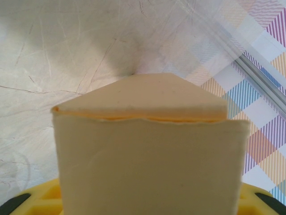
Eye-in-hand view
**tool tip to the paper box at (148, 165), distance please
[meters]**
About 0.050 meters.

